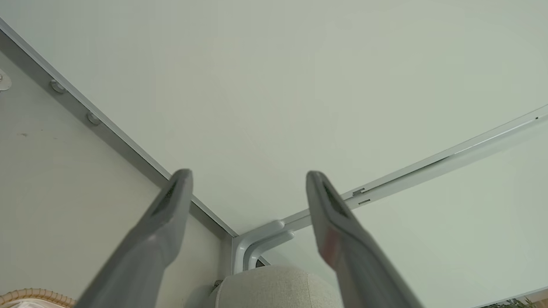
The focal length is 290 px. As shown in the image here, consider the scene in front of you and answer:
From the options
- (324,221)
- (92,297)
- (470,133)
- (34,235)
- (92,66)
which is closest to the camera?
(92,297)

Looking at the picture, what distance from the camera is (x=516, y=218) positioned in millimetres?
956

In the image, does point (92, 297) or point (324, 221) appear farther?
point (324, 221)

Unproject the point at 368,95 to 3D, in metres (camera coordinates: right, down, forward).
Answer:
(0.222, -0.138, 0.713)

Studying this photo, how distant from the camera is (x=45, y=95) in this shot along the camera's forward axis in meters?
0.642

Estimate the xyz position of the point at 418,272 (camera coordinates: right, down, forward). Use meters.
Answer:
(0.564, 0.461, 1.109)

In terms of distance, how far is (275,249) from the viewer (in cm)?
100.5

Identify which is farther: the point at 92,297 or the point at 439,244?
the point at 439,244

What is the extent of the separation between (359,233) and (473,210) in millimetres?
1062

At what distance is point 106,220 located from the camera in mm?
620

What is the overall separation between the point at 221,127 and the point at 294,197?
0.320m

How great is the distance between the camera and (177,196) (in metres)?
0.093

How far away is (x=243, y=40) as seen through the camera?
61.5 cm

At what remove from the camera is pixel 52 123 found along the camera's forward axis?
622 millimetres

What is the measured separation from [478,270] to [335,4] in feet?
3.707

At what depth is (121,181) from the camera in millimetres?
728

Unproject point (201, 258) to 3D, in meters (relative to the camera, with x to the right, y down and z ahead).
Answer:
(-0.233, 0.340, 0.870)

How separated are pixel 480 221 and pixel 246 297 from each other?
32.23 inches

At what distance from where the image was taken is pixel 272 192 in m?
0.855

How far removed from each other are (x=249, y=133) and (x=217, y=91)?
0.442 feet

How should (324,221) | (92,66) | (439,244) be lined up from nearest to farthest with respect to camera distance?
(324,221)
(92,66)
(439,244)

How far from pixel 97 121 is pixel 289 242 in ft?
2.368

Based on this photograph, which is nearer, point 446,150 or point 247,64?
point 247,64
